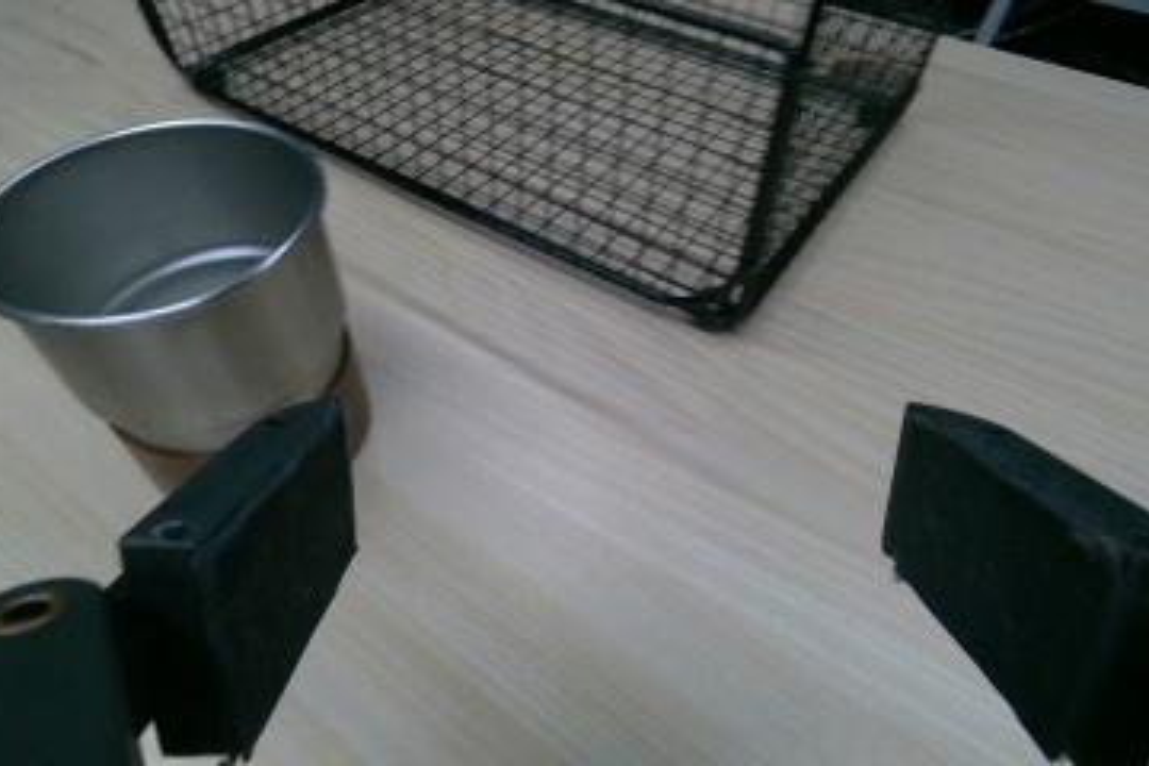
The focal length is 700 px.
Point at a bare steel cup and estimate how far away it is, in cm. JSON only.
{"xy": [145, 250], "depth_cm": 19.9}
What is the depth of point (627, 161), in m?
0.322
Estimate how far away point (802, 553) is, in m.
0.195
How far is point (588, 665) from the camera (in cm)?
17.5
